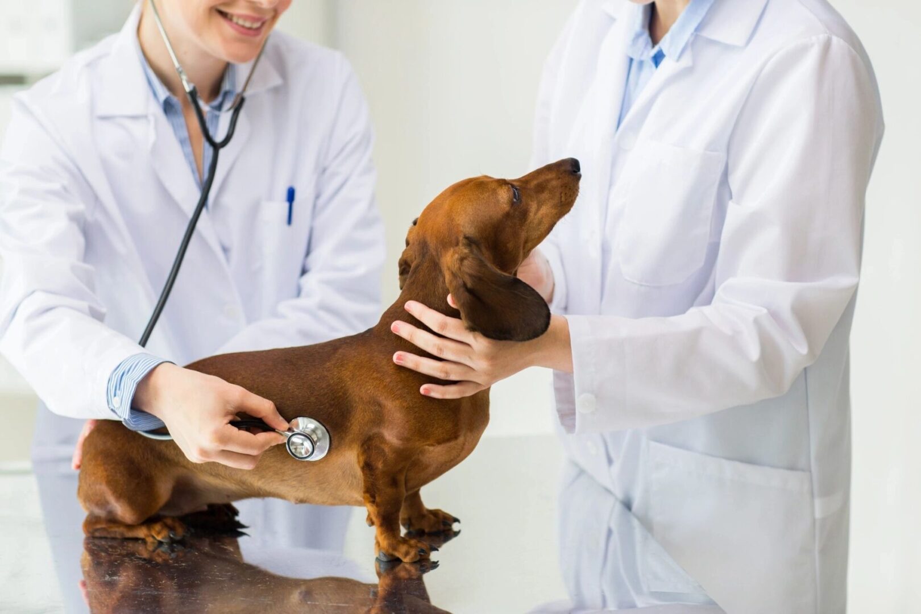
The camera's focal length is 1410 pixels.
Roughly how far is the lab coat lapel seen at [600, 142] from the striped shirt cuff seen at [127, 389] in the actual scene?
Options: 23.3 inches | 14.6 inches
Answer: 23.3 inches
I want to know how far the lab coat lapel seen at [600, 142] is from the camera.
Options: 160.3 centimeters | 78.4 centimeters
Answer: 160.3 centimeters
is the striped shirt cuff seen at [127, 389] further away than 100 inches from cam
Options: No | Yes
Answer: No
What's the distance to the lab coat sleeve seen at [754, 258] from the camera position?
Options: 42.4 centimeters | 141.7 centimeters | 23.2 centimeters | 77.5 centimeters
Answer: 141.7 centimeters
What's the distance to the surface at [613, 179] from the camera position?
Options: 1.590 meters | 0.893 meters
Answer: 1.590 meters
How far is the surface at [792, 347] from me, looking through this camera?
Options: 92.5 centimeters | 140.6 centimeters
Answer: 140.6 centimeters
